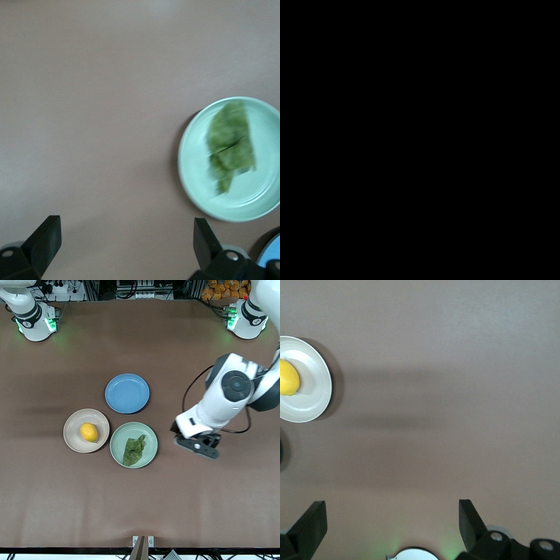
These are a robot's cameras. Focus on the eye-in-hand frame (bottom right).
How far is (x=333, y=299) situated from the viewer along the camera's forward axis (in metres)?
0.458

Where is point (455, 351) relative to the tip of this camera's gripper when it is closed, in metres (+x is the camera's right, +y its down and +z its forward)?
(0.092, -0.201, 0.300)

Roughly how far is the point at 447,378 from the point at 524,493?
33.1 centimetres

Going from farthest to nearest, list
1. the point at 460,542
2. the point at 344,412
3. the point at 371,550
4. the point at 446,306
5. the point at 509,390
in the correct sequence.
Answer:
the point at 371,550
the point at 460,542
the point at 344,412
the point at 509,390
the point at 446,306

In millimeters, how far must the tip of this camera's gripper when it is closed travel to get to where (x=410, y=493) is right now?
444

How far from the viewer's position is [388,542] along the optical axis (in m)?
0.651

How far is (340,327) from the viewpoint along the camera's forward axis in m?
0.474

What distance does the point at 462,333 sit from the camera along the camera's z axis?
45.2 cm

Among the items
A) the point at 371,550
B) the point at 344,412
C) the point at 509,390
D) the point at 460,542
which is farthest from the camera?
the point at 371,550

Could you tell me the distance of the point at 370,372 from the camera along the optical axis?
1.632 feet

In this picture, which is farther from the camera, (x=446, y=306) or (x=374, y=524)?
(x=374, y=524)

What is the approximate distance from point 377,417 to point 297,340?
0.245 meters

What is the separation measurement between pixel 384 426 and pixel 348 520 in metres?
0.325

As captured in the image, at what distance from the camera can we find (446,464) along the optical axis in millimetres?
548

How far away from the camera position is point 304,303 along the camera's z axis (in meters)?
0.466

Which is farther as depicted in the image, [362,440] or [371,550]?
[371,550]

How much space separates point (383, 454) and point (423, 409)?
0.516 feet

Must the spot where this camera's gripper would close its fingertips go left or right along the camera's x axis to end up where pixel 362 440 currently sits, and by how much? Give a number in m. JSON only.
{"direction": "left", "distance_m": 0.125}

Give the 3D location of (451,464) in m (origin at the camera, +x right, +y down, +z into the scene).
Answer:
(0.074, 0.107, 0.546)

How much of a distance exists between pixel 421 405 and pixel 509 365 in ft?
0.643

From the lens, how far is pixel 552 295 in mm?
414

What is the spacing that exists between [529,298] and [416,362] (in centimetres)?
23.6

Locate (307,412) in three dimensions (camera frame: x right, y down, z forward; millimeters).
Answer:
(-274, -18, 535)

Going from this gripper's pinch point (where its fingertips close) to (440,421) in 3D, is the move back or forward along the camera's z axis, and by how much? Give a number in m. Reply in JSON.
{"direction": "forward", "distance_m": 0.353}

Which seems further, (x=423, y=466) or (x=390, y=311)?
(x=423, y=466)

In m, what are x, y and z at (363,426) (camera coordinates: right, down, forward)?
(-0.137, 0.016, 0.543)

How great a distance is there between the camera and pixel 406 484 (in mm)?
579
